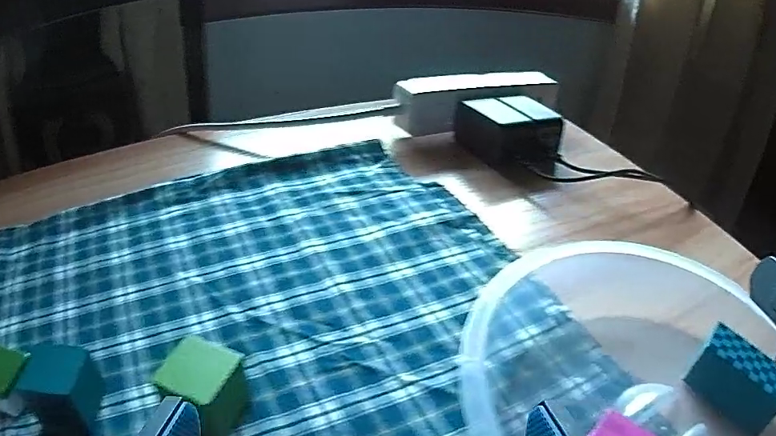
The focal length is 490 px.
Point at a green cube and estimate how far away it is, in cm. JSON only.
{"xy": [203, 385], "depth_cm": 18.5}
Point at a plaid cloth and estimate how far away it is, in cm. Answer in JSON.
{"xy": [295, 271], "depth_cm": 28.5}
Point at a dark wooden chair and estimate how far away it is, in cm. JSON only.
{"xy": [55, 47], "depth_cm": 49.8}
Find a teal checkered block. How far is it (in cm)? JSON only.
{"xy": [737, 377], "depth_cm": 19.6}
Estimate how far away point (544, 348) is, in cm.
24.6
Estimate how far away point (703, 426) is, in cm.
19.4
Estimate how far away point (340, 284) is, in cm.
27.7
